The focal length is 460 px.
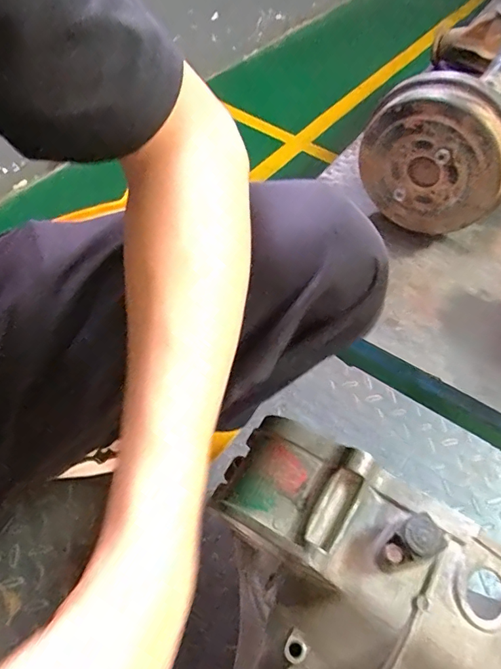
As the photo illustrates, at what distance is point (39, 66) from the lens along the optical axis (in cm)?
21.3

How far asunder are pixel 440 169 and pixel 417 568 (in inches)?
24.74

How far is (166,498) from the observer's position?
0.19 metres

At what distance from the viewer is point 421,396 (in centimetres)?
70.0

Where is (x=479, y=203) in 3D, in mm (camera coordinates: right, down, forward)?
(370, -211, 732)

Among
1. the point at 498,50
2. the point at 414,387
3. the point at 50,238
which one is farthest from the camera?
the point at 498,50

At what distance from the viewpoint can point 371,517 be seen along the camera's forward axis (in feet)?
1.06

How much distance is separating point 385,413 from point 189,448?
501 mm

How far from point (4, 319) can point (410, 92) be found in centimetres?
65.5

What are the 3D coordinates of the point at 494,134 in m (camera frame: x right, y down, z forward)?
(0.346, -0.283, 0.642)

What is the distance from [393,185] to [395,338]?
28.0 centimetres

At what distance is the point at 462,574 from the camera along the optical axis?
301 millimetres

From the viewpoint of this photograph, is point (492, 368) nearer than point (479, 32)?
Yes

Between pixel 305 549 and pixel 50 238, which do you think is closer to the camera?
pixel 305 549

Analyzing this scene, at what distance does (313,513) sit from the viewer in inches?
12.43

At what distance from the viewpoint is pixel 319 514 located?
12.39 inches

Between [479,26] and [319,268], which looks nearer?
[319,268]

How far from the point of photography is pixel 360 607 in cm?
30.1

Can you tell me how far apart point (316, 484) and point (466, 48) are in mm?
1169

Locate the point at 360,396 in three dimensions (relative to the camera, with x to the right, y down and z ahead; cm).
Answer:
(15.8, 8.9, 66.1)

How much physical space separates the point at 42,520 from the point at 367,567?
0.41 m

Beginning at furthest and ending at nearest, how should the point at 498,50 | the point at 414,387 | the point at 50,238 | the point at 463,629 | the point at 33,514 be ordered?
the point at 498,50 → the point at 414,387 → the point at 33,514 → the point at 50,238 → the point at 463,629

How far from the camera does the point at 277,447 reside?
0.35 meters
